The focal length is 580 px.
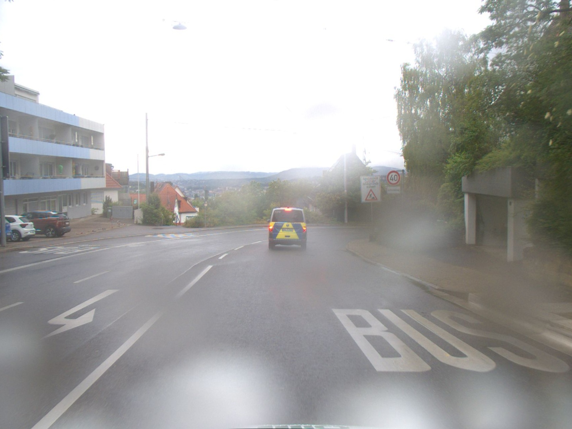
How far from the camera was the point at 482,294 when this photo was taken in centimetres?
1050

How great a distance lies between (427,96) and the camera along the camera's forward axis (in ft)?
170

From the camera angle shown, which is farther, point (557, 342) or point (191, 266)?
point (191, 266)

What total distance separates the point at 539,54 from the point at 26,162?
41999 mm

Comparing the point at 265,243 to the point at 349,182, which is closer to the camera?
the point at 265,243

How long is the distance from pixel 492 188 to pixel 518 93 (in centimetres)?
757

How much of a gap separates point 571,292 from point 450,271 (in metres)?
5.52

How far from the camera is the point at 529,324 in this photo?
826 cm

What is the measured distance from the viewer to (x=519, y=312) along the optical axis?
892 centimetres

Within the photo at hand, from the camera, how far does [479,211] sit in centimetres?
2203

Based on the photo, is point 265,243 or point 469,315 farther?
point 265,243

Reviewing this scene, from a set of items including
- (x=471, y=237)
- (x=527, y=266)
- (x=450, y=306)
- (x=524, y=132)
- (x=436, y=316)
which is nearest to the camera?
(x=436, y=316)

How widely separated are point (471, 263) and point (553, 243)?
16.2ft

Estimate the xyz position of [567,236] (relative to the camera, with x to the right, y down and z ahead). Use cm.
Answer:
(537, 40, 1114)

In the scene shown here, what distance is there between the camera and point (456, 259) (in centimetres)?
1862

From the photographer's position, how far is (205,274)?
14.8 m

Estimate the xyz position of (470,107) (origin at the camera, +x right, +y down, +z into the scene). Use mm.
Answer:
(4015, -2232, 12674)

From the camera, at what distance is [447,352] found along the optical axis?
21.6 feet

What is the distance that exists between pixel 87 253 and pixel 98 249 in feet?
7.70

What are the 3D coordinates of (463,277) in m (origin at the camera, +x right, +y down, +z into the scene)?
(4.28, 1.45, 14.05)

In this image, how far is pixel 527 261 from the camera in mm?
12810

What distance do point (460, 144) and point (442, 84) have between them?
3424cm

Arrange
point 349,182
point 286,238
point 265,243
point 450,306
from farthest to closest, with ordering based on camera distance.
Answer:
1. point 349,182
2. point 265,243
3. point 286,238
4. point 450,306
